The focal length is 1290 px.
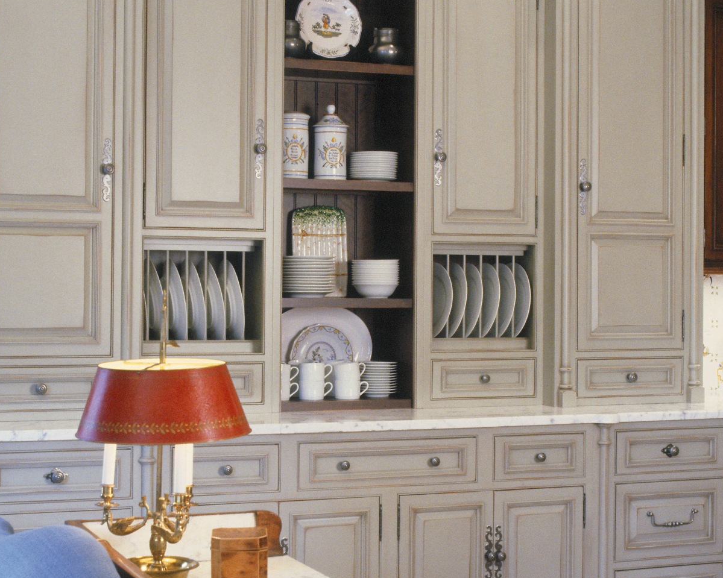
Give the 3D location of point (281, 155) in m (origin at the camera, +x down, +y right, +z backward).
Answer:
(-0.42, -0.26, -4.13)

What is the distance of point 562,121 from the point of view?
442 cm

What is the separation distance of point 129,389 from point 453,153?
7.64ft

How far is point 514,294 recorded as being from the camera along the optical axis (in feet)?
14.8

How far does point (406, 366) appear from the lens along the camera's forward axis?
14.4 ft

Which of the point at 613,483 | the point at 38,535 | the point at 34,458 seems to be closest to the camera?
the point at 38,535

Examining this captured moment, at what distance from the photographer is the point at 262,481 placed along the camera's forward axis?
387 centimetres

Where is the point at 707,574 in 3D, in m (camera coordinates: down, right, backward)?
(0.99, 1.20, -4.47)

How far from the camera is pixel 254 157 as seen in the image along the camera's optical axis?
407 cm

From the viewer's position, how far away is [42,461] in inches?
142

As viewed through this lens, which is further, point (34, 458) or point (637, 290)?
point (637, 290)

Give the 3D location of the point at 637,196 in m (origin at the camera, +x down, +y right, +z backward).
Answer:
(-0.32, 0.95, -4.52)

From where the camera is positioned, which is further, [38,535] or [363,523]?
[363,523]

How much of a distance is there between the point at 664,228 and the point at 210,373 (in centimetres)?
269

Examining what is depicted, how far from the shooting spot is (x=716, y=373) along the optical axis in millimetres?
5228

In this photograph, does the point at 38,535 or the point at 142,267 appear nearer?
the point at 38,535

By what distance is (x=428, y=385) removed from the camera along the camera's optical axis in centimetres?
433

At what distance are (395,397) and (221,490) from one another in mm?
829

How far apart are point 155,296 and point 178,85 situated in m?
0.67

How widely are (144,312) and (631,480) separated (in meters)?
1.72

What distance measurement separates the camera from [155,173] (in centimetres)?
395

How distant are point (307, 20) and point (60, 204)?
3.65 feet

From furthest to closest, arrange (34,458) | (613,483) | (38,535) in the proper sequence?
(613,483)
(34,458)
(38,535)
